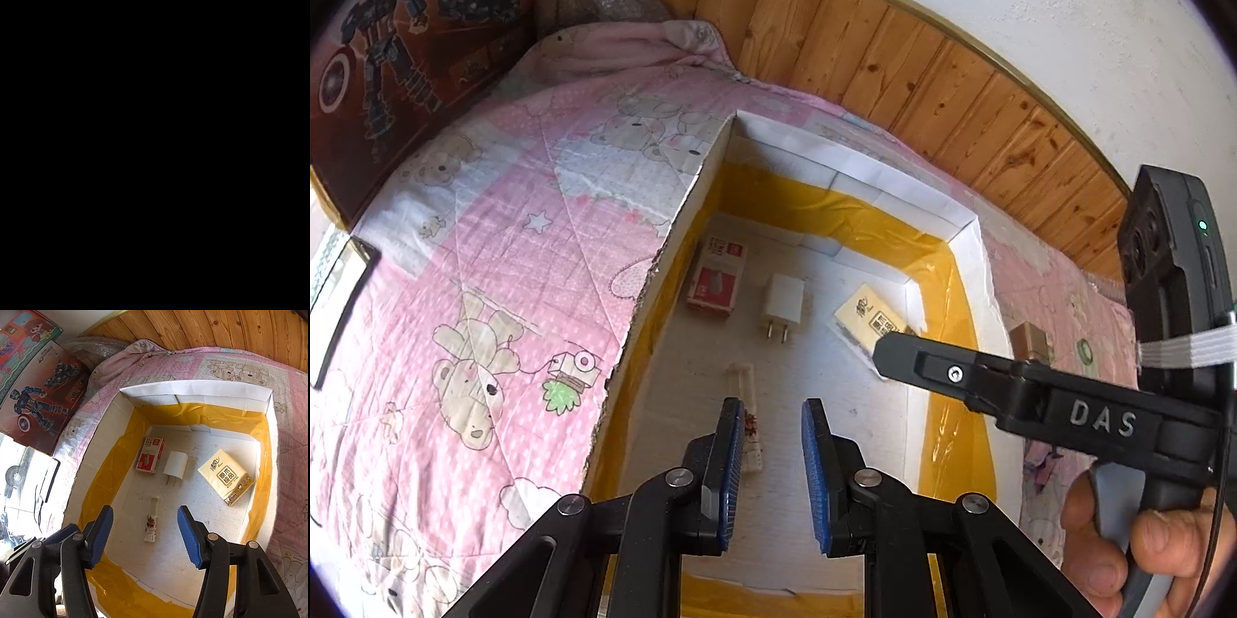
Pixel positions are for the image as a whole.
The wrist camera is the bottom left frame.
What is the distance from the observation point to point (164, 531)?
0.223m

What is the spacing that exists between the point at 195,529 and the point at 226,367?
391mm

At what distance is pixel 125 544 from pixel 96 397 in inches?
18.78

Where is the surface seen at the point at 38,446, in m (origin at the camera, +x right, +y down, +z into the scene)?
(-0.477, -0.081, 0.463)

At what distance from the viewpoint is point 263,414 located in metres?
0.142

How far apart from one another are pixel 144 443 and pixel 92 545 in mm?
239

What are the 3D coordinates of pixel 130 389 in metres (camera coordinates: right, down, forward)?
(-0.035, -0.116, 0.204)

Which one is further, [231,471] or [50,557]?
[231,471]

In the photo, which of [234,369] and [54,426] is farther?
[54,426]

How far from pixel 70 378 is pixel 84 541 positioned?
27.09 inches

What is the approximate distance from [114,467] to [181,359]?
1.291ft

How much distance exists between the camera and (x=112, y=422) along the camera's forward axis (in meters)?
0.221

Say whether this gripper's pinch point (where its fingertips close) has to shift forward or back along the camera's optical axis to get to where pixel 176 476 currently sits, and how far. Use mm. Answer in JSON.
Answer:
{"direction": "forward", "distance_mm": 108}

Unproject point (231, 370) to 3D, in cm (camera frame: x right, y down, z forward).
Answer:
(19.9, -23.7, 27.5)

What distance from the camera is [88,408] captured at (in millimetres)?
473

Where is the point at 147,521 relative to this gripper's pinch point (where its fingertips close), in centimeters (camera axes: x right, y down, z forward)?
(-0.4, 5.6, 11.1)

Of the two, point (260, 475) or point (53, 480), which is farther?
point (53, 480)

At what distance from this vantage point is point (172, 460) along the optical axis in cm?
24.4

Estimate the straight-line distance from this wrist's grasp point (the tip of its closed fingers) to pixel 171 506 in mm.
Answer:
113

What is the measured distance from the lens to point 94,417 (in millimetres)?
449

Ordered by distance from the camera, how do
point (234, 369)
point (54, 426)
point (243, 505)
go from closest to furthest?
1. point (243, 505)
2. point (234, 369)
3. point (54, 426)

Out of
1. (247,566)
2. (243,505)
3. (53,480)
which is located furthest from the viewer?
(53,480)

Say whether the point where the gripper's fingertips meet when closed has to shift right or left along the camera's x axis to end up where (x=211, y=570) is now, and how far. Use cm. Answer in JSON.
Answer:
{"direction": "right", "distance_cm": 3.5}

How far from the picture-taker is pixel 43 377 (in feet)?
1.279

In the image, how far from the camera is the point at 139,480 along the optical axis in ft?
0.908

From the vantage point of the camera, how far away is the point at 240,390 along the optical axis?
0.128 metres

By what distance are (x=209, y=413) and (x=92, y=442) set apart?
0.176 metres
